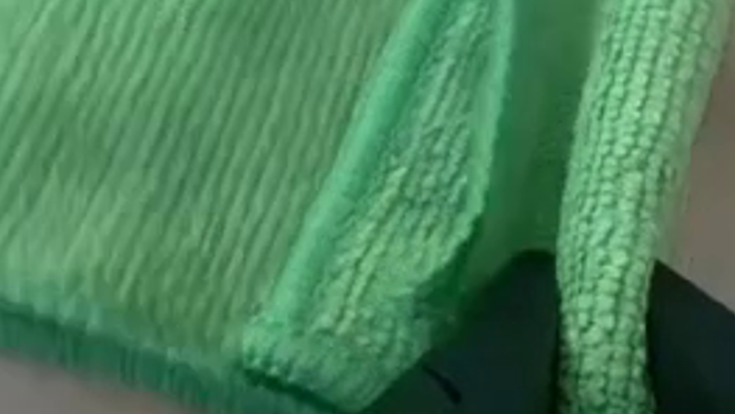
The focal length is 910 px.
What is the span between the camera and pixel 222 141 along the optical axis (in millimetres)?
113

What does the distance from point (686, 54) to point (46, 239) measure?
75 millimetres

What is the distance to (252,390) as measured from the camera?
108mm

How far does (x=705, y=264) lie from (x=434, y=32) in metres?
0.051

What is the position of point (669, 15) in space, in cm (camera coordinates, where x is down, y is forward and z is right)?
(-2.2, 9.9, 3.5)

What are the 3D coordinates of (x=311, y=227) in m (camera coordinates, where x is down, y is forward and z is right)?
(0.002, 0.111, -0.006)

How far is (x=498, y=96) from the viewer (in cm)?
11.0

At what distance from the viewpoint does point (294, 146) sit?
115 millimetres

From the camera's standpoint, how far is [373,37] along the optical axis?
0.395 ft

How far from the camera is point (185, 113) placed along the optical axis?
11.3 centimetres

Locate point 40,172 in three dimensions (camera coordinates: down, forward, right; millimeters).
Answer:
(-4, 109, -36)

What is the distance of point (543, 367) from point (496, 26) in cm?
5.4

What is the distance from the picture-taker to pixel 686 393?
0.243 ft

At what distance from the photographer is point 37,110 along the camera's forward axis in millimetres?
110

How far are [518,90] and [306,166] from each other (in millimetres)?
28

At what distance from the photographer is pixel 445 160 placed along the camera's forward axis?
0.363ft

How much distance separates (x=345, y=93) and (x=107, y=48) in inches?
1.13
